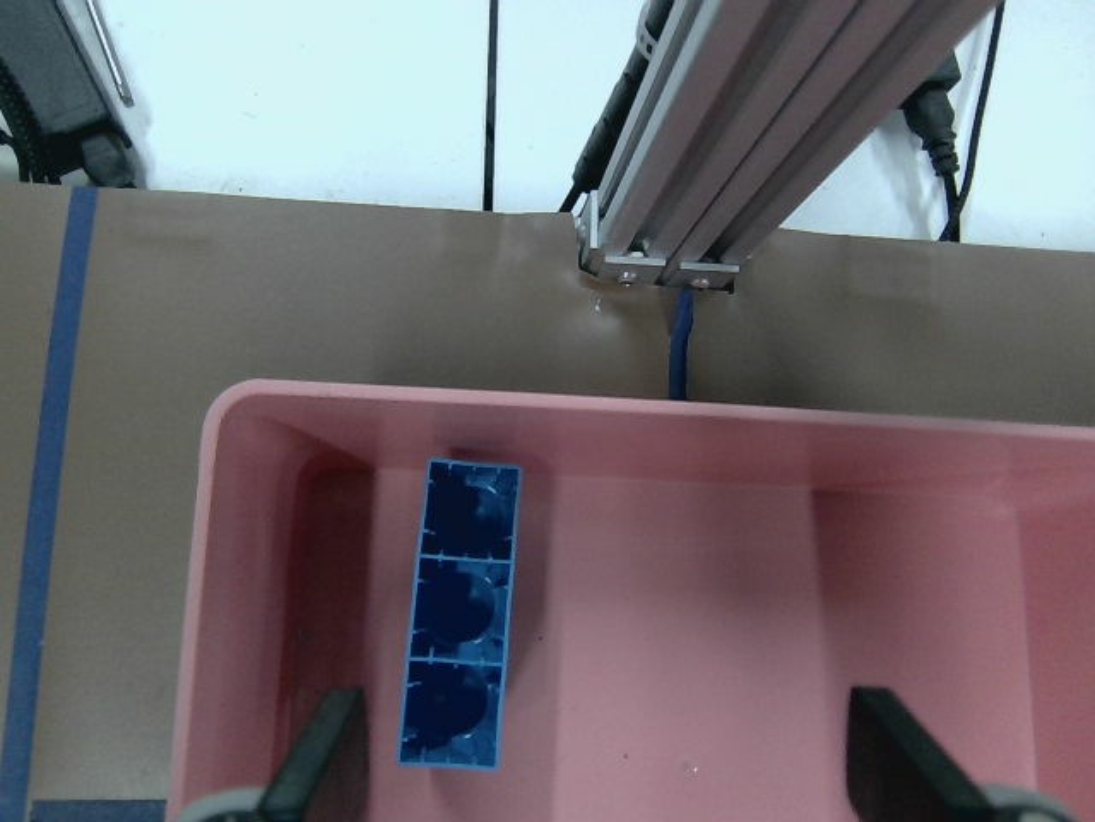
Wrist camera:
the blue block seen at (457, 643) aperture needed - 3.2 cm.
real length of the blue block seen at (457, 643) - 9.8 cm.
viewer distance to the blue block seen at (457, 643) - 26.5 cm.
